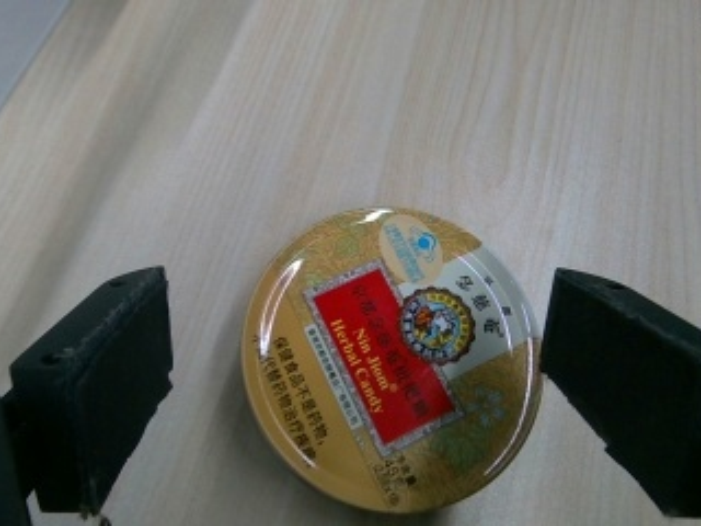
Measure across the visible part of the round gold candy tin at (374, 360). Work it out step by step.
Real span ≈ 6.7 cm
Endpoints: (242, 360), (535, 360)
Span in the image = 535 − 242 = 293 px
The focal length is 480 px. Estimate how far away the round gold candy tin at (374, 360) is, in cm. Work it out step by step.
Depth = focal length × real span ÷ span in the image = 480 × 6.7 ÷ 293 = 11.0 cm
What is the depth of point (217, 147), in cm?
15.2
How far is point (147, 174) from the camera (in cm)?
14.8
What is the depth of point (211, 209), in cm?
14.5
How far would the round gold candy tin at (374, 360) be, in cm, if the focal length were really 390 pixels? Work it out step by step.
Depth = focal length × real span ÷ span in the image = 390 × 6.7 ÷ 293 = 8.9 cm
